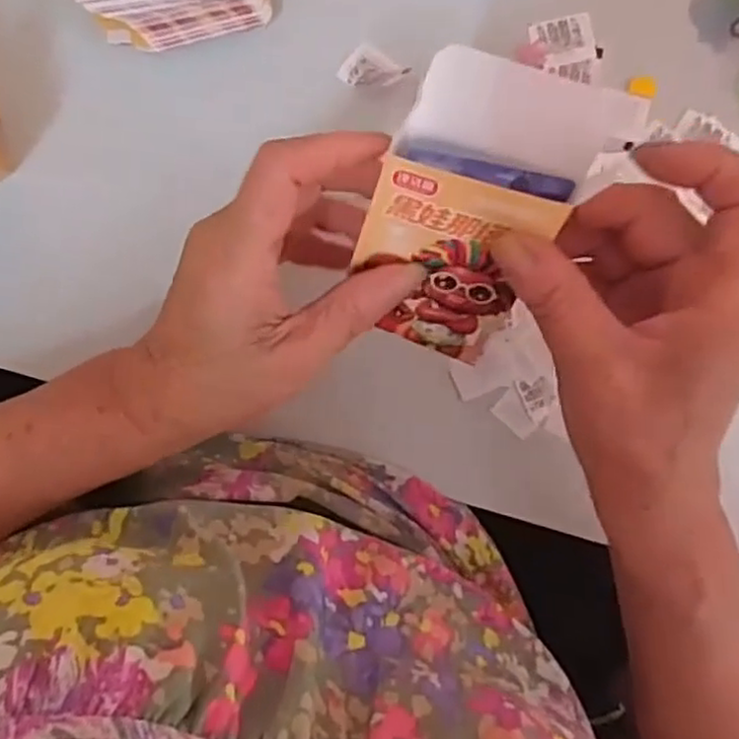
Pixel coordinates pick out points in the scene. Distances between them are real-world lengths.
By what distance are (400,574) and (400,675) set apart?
0.131 ft

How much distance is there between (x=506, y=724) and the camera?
0.784 ft

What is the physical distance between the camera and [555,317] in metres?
0.241

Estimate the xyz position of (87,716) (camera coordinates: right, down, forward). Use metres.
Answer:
(-0.075, 0.091, 0.179)

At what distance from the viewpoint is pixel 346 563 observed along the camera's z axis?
0.280 metres

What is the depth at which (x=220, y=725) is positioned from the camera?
0.637 ft

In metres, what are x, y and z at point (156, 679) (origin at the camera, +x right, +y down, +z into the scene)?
(-0.062, 0.088, 0.196)

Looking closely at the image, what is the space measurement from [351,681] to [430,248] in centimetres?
15.6

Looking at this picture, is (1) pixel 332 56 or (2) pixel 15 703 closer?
(2) pixel 15 703

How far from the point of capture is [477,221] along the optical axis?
0.242 meters

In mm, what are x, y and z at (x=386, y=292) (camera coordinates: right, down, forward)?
(5, -30, 260)

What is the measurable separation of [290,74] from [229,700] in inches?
10.95

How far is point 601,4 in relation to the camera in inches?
13.63

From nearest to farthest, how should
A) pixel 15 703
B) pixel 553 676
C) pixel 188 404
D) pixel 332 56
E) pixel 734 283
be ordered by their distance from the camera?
pixel 15 703 → pixel 734 283 → pixel 188 404 → pixel 553 676 → pixel 332 56

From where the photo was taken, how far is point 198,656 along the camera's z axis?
0.682 feet

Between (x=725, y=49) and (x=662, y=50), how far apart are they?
0.100 ft

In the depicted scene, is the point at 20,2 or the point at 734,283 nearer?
the point at 734,283

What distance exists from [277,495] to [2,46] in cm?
25.5

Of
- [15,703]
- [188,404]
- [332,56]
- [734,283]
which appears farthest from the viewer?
[332,56]

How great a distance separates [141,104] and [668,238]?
24.9 cm

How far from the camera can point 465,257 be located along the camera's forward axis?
0.840 feet

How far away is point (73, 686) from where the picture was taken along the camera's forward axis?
0.186 m

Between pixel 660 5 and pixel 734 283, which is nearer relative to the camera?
pixel 734 283
